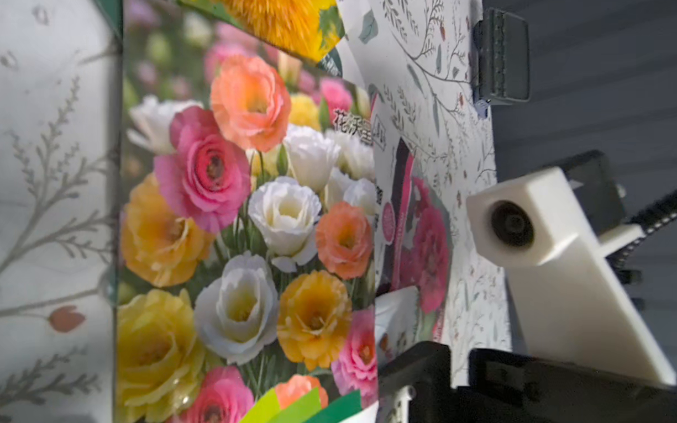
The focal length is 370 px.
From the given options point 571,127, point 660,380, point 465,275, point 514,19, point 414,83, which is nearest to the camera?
point 660,380

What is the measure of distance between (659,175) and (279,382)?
0.614 metres

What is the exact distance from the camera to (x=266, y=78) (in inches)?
5.27

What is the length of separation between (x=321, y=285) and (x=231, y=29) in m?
0.092

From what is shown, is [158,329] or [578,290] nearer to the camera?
[158,329]

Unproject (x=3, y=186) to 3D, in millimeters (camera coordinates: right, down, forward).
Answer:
(-73, -5, 69)

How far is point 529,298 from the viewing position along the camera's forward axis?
6.50 inches

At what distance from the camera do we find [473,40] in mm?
515

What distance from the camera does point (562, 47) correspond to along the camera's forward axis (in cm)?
60.6

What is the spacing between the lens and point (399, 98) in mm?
284

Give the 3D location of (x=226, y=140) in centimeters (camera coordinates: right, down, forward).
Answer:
(-3.7, -2.2, 11.9)

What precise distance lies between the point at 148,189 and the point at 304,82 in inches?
3.00

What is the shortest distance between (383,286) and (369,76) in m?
0.120

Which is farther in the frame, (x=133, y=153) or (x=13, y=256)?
(x=133, y=153)

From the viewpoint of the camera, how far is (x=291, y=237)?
136mm

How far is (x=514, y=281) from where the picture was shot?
16.6cm

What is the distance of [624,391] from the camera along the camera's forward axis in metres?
0.145

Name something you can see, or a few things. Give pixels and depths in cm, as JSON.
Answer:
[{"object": "mixed-bloom packet", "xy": [240, 234], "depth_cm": 11.9}]
